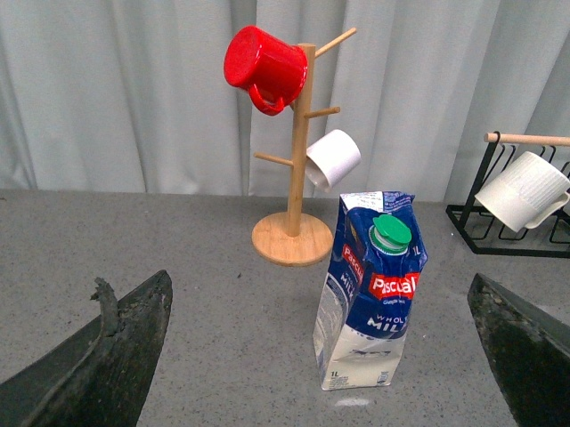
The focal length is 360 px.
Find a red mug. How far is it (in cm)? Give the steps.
Location: (264, 66)
Opposite edges: (226, 52), (301, 89)
Span in pixels = √((301 − 226)² + (89 − 52)²) = 84 px
Actual span ≈ 9.4 cm
Distance = focal length × actual span ÷ span in pixels = 360 × 9.4 ÷ 84 = 40.3 cm
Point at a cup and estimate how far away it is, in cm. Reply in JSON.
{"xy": [527, 191], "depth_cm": 50.3}
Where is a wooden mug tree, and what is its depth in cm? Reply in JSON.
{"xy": [291, 237], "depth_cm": 56.3}
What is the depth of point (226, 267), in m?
0.515
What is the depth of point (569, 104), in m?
0.621
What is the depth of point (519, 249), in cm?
58.2
